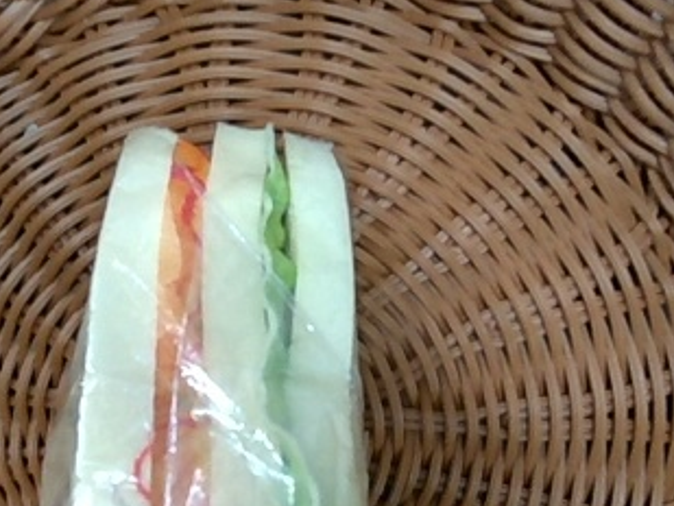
(1) Measure how far the spot at x=155, y=88 and the spot at x=171, y=22 are from each other. (in inches)
Solution: 0.6 in.
(2) Measure how far the spot at x=284, y=22 and the spot at x=321, y=367 are from each other.
(a) 1.0 in (b) 3.9 in (c) 0.5 in (d) 1.9 in
Solution: (b) 3.9 in
(3) Measure how far the spot at x=478, y=92 and the spot at x=182, y=94 are from each other.
(a) 4.6 in (b) 7.5 in (c) 2.8 in (d) 12.2 in
Solution: (c) 2.8 in
(4) Report the depth value at the spot at x=94, y=498.
(a) 1.8 in (b) 2.9 in (c) 4.7 in (d) 7.5 in
Solution: (c) 4.7 in
(5) Under 20 in from the camera, the spot at x=284, y=22?
(a) Yes (b) No
Solution: (a) Yes
(6) distance camera the spot at x=478, y=92
(a) 17.5 in (b) 8.1 in
Solution: (b) 8.1 in
